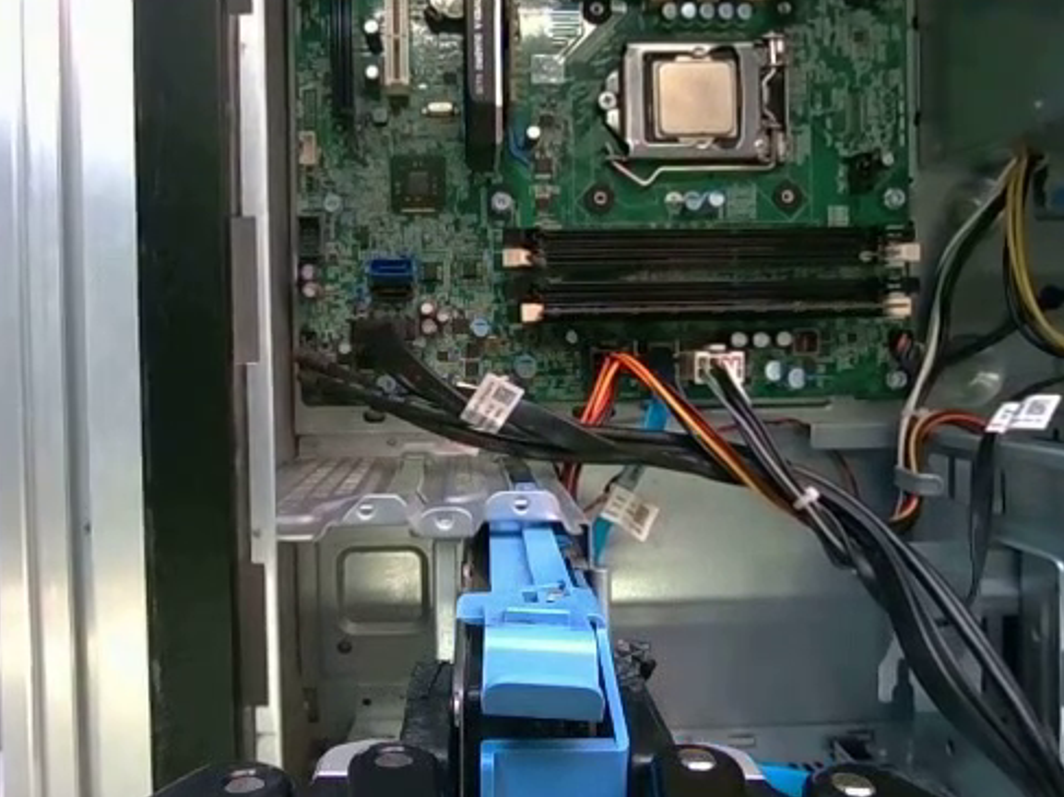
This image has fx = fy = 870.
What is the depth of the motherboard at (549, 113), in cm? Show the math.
Physical span ≈ 24.4 cm
Edges: (297, 116), (909, 111)
Apparent span = √((909 − 297)² + (116 − 111)²) = 612 px
Distance = focal length × physical span ÷ apparent span = 870 × 24.4 ÷ 612 = 34.7 cm
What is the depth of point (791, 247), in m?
0.337
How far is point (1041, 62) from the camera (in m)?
0.278
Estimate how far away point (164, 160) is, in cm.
18.2
